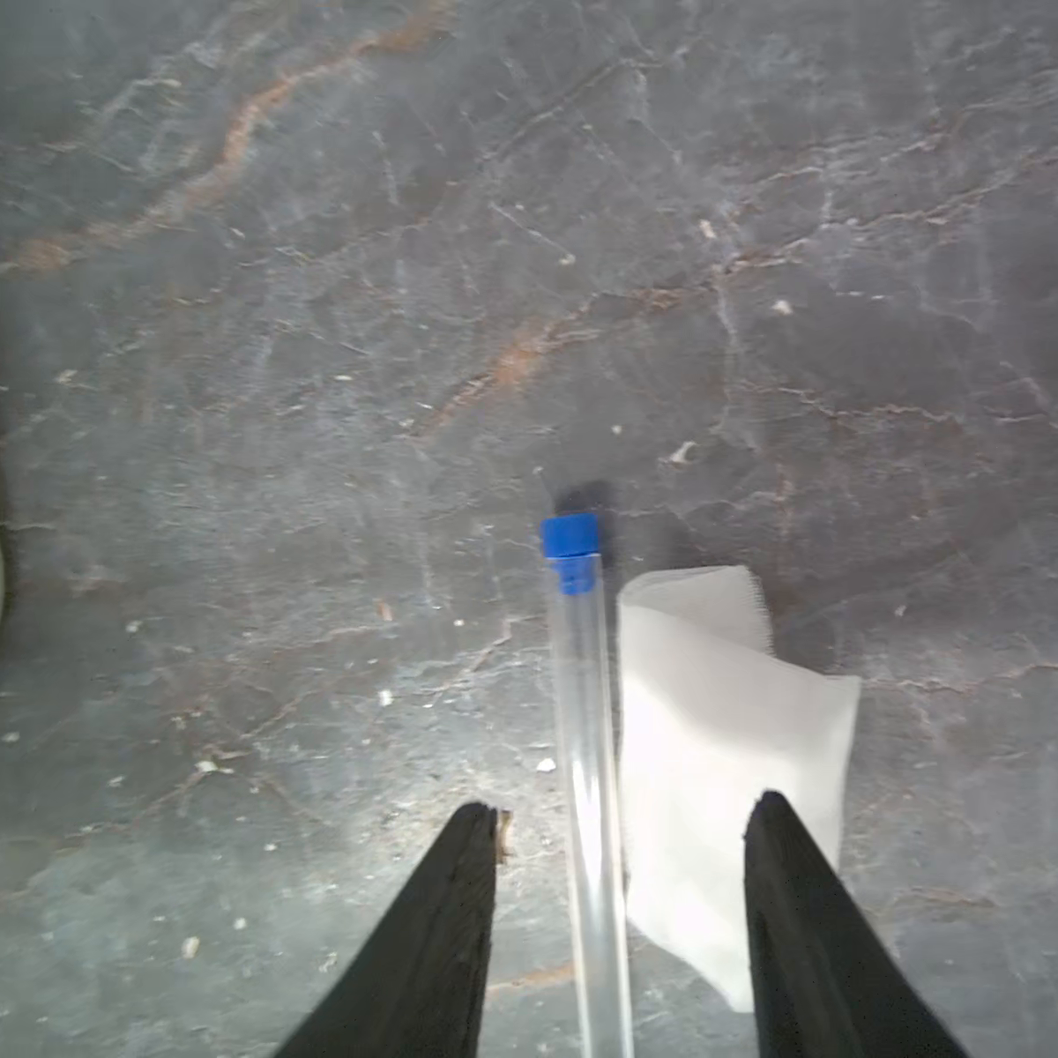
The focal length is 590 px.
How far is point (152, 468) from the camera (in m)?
0.192
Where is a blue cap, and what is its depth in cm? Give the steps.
Pixel: (569, 531)
Edge pixels: (569, 515), (576, 593)
Span in the image = sqrt((576 - 569)**2 + (593 - 515)**2) = 78 px
Physical span ~ 2.2 cm
Depth = focal length * physical span / span in the image = 590 * 2.2 / 78 = 16.6 cm
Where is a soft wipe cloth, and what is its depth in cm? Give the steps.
Pixel: (734, 725)
Edge pixels: (620, 790), (843, 788)
Span in the image = sqrt((843 - 620)**2 + (790 - 788)**2) = 223 px
Physical span ~ 6.3 cm
Depth = focal length * physical span / span in the image = 590 * 6.3 / 223 = 16.7 cm
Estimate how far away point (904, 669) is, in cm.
16.7
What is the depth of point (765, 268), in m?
0.170
